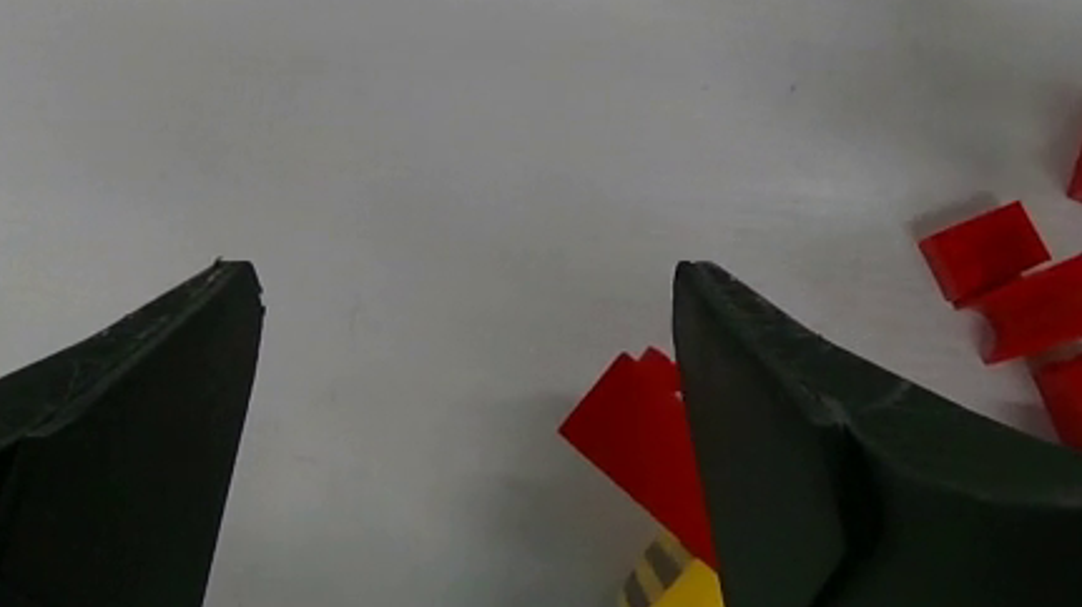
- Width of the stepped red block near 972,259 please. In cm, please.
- Around 1.7 centimeters, I'd say.
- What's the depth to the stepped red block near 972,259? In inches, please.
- The depth is 9.0 inches.
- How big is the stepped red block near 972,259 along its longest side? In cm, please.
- Best guess, 2.6 centimeters.
